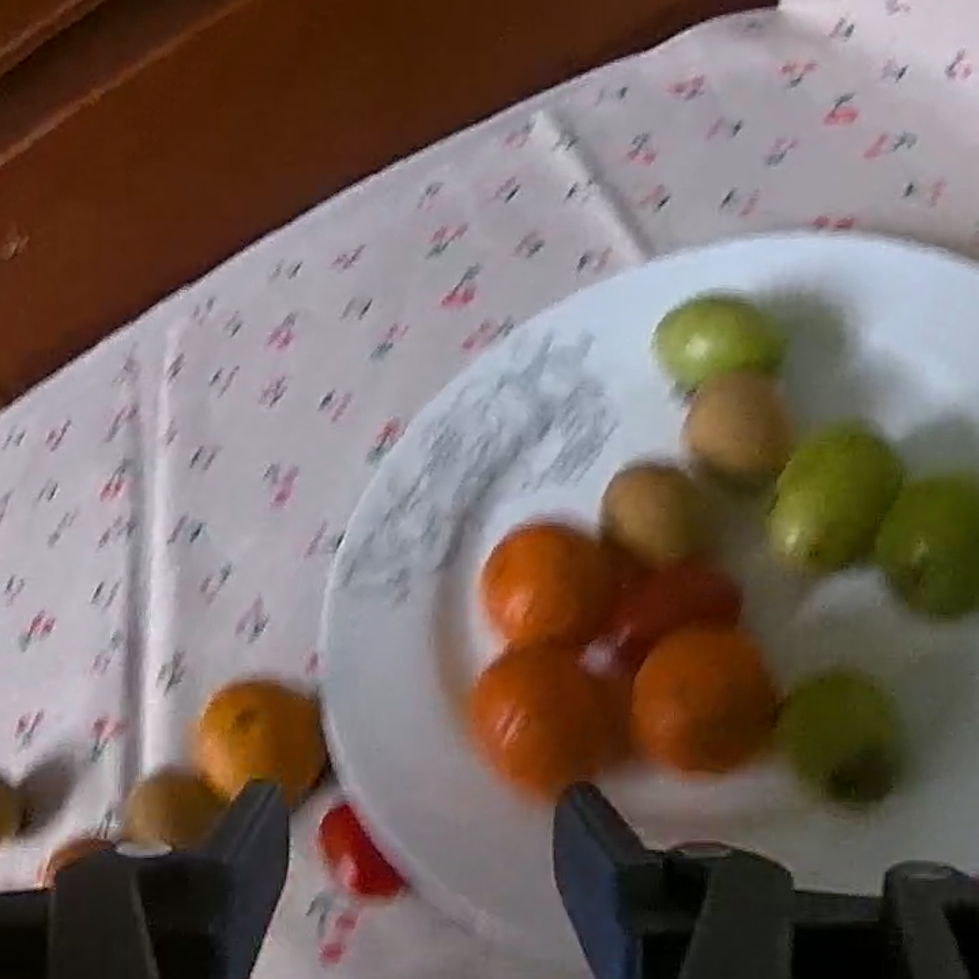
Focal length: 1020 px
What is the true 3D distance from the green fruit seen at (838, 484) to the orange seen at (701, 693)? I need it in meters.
0.054
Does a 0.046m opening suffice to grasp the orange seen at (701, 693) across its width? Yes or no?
yes
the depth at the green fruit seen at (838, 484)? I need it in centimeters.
19.9
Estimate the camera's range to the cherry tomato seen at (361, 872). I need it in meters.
0.224
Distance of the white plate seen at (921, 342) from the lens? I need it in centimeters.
23.2
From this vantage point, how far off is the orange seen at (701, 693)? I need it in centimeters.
18.9
